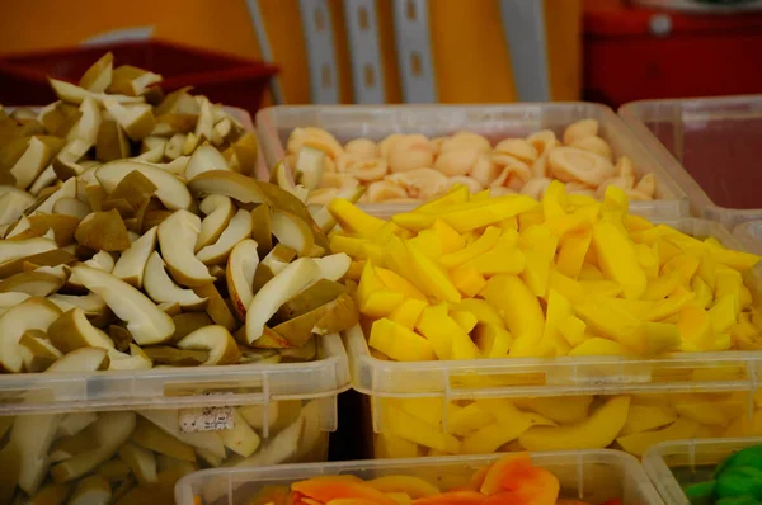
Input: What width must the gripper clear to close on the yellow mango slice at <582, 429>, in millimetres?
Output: 20 mm
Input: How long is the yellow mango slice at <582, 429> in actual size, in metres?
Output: 0.079 m
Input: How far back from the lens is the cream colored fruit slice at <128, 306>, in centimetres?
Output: 124.6 cm
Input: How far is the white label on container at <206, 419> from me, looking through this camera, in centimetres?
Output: 120.4 cm
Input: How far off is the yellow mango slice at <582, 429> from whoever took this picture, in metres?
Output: 1.250 m
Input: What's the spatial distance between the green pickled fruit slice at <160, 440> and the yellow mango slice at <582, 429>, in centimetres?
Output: 30.7 cm
